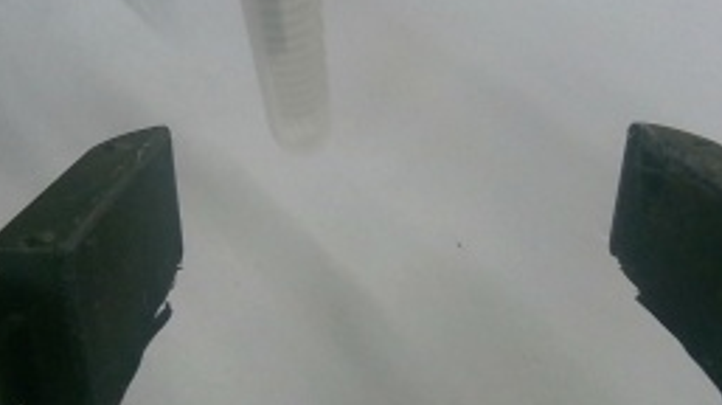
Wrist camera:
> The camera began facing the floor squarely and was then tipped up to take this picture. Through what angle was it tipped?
Approx. 28°
